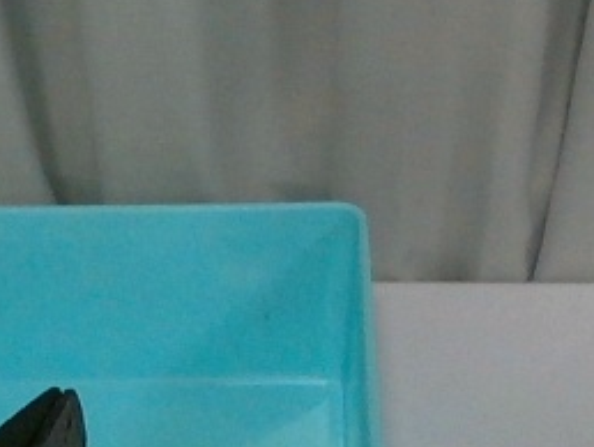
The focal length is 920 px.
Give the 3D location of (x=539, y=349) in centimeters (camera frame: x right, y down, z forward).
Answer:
(13.1, 6.7, 48.8)

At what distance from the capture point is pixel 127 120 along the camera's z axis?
0.478 metres

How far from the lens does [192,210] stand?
0.421 meters

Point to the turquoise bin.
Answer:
(360, 399)

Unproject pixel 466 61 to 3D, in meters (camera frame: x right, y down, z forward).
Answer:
(0.085, -0.082, 0.456)

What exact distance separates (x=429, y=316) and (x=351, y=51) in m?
0.158

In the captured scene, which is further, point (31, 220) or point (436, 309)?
point (436, 309)

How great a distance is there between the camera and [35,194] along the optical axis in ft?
1.662

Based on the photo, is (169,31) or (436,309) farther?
(436,309)

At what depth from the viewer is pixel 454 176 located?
50.1 centimetres

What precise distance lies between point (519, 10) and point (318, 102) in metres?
0.114

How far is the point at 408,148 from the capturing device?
0.489 metres

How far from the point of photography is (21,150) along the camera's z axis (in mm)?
490

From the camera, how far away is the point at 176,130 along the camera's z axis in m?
0.475

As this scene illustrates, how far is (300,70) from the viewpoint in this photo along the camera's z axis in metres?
0.474

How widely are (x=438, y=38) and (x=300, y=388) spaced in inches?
7.38

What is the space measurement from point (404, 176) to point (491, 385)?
12.1 cm
